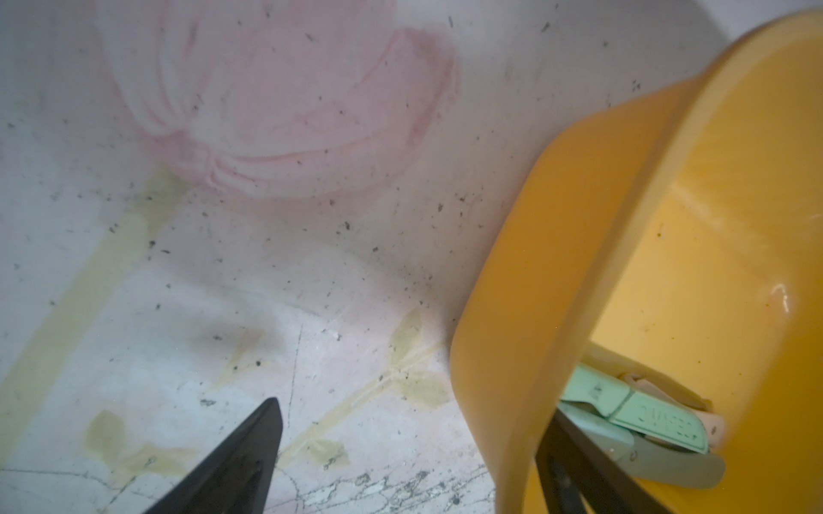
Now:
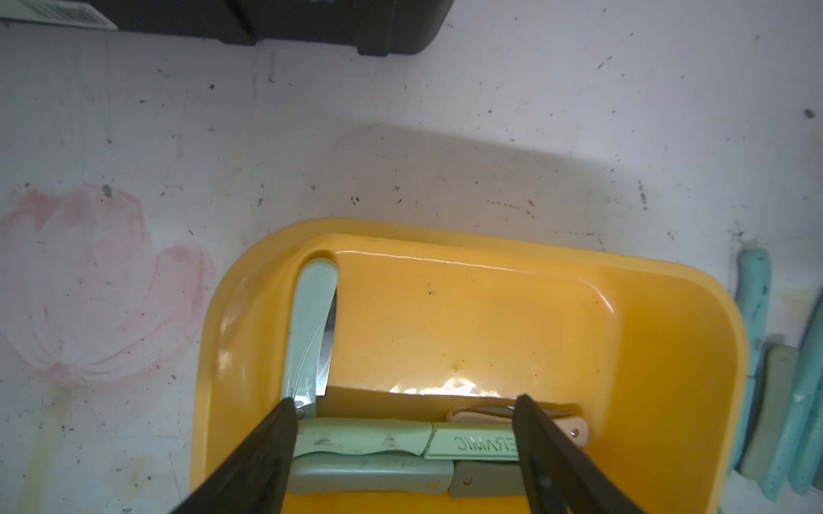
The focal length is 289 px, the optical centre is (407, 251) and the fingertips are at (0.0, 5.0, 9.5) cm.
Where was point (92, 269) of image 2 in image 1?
[294, 3]
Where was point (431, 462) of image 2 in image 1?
[615, 427]
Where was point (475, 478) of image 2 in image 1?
[639, 455]
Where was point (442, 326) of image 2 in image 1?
[653, 278]
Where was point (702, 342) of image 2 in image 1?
out of view
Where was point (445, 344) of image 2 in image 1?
[648, 299]
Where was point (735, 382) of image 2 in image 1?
out of view
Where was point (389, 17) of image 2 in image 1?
out of view
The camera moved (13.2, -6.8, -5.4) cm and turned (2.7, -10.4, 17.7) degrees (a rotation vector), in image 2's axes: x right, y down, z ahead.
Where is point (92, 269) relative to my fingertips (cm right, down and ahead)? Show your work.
In image 1: (294, 3)
Lens distortion: small
Without the rotation = (294, 3) rotated by (-2.7, 10.4, -17.7) degrees = (293, 75)
Disparity in x = 293 - 92 = 201 px
Pixels from centre = 293 - 407 = -114 px
Depth = (focal length · move right - pixels from centre · move ahead) / disparity = (289 · 13.2 - (-114) · (-5.4)) / 201 = (3814.8 - 615.6) / 201 = 3199.2 / 201 = 15.9 cm
Right of the camera = (x - centre x) · depth / focal length = (92 - 407) · 15.9 / 289 = -17.3 cm
Down from the camera = (y - centre y) · depth / focal length = (269 - 251) · 15.9 / 289 = 1.0 cm
From the fingertips = (right, down, depth) - fingertips = (-17.3, 1.0, 15.9) - (0.0, 5.0, 9.5) = (-17.3, -4.0, 6.4) cm
Is that point where the fingertips would close? no
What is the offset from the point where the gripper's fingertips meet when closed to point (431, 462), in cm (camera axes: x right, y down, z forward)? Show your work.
In image 1: (615, 427)
Lens distortion: small
Without the rotation = (615, 427) rotated by (-2.7, 10.4, -17.7) degrees = (776, 385)
Disparity in x = 776 - 431 = 345 px
Pixels from centre = 776 - 407 = 369 px
Depth = (focal length · move right - pixels from centre · move ahead) / disparity = (289 · 13.2 - 369 · (-5.4)) / 345 = (3814.8 - (-1992.6)) / 345 = 5807.4 / 345 = 16.8 cm
Right of the camera ≈ 1.4 cm
Down from the camera ≈ 11.5 cm
From the fingertips = (right, down, depth) - fingertips = (1.4, 11.5, 16.8) - (0.0, 5.0, 9.5) = (1.4, 6.5, 7.3) cm
Is that point where the fingertips would close? no
